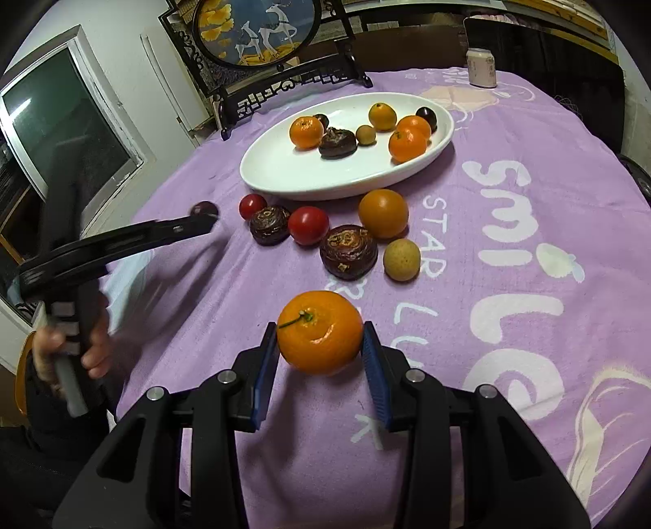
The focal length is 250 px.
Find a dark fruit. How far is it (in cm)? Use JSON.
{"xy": [349, 250], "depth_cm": 16.1}
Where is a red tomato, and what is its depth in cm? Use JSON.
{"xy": [308, 223], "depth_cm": 18.4}
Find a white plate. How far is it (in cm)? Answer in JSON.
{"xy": [274, 168], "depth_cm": 29.3}
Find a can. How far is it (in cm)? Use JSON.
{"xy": [475, 76], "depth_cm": 33.3}
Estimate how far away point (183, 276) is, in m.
0.230
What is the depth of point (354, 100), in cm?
32.4
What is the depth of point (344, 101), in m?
0.330
